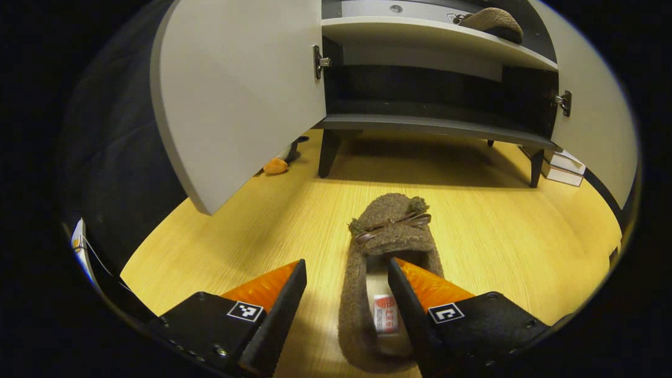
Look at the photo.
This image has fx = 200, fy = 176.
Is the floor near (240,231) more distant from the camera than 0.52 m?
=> no
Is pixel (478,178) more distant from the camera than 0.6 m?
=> no
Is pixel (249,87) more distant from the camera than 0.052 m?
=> yes
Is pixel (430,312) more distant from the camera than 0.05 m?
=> yes
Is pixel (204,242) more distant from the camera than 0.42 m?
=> no
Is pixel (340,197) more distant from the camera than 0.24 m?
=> yes
